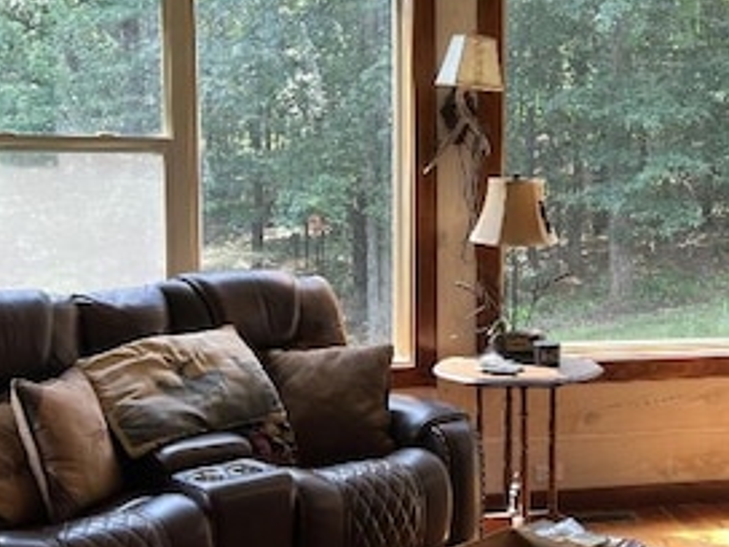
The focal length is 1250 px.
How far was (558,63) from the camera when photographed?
4.72 metres

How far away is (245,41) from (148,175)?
0.58m

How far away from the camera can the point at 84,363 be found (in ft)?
12.3

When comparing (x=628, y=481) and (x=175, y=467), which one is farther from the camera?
(x=628, y=481)

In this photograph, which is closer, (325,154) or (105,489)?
(105,489)

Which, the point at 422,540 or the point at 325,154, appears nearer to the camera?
the point at 422,540

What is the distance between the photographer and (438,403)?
420 cm

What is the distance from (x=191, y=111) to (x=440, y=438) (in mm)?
1487

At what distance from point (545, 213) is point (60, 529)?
6.87ft

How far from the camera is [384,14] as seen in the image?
459cm

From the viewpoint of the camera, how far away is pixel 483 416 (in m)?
4.67

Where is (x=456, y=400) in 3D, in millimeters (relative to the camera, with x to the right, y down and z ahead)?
(347, 474, 4672)

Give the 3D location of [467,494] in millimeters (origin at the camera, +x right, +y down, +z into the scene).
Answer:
(322, 686, 3887)

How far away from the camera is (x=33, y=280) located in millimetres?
4469

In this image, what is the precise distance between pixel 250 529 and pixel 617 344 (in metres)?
1.99

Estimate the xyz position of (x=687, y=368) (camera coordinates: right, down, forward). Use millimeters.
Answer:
(1252, 371, 4764)

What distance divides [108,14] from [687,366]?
2.48 meters

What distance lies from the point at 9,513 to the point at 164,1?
1.91m

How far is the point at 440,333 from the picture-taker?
4.66 m

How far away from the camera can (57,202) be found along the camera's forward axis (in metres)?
4.46

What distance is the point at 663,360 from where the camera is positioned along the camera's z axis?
4750mm
